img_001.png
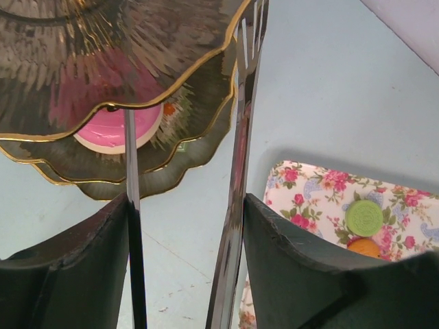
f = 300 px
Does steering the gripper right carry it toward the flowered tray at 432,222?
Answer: yes
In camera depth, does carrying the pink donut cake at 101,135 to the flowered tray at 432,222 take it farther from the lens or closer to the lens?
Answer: farther
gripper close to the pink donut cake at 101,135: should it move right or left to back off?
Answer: right
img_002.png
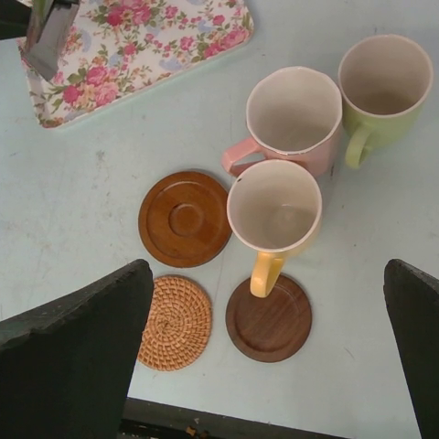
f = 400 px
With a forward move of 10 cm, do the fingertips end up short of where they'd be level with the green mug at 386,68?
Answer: yes
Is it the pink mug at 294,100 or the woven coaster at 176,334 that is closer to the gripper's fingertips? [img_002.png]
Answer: the pink mug
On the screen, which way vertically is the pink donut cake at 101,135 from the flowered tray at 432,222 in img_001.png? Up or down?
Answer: up
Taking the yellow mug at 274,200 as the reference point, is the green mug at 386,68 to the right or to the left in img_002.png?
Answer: right
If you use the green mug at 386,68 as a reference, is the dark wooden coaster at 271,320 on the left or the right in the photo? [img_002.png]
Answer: left
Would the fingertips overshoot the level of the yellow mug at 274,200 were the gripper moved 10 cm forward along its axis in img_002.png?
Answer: no
